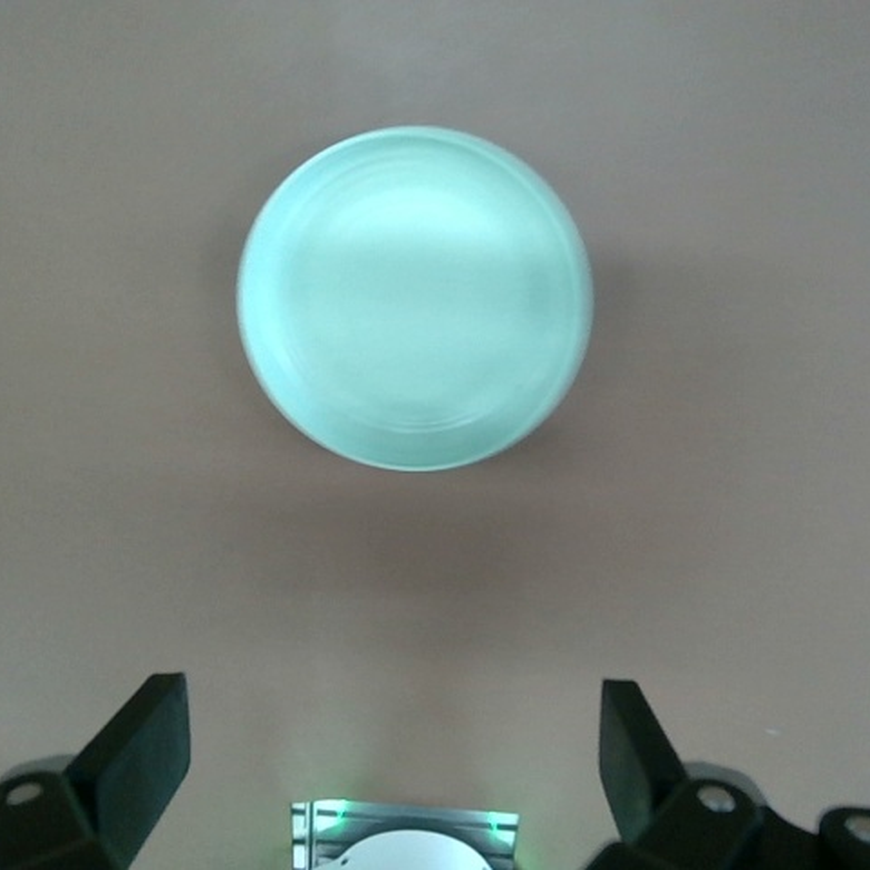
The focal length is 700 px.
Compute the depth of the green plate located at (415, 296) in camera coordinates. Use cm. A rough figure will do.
Approximately 42 cm
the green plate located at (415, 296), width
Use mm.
Approximately 202 mm
